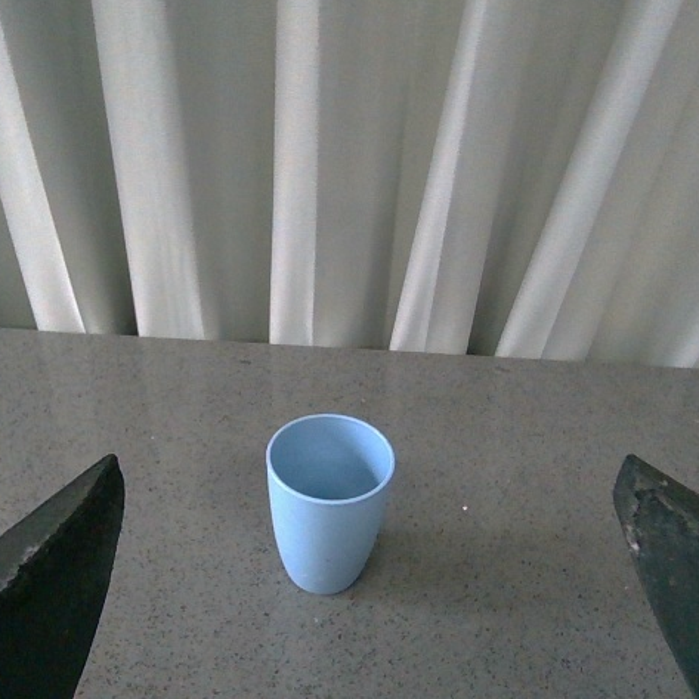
Looking at the blue cup, how wide is it? Give it in centimeters.
Answer:
6.8 centimetres.
Tell me the distance between the camera and the blue cup. Give it in centimeters.
Answer:
40.9 centimetres.
I'm curious how long the blue cup is. Give it in centimeters.
Answer:
11.8 centimetres.
